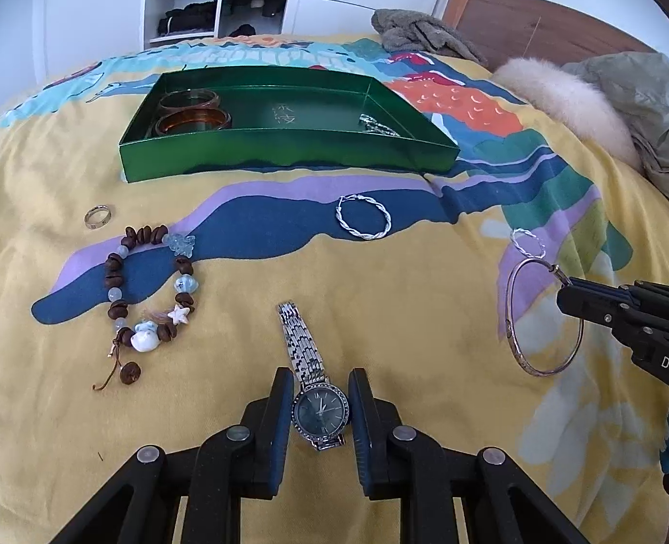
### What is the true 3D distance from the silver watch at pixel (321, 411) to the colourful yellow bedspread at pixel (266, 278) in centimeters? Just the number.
8

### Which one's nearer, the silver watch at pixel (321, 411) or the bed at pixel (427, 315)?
silver watch

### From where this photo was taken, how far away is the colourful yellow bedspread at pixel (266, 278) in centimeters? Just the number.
15

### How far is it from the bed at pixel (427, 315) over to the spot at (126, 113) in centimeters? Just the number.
37

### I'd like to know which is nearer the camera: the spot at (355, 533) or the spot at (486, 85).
spot at (355, 533)

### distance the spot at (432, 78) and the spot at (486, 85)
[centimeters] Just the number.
12

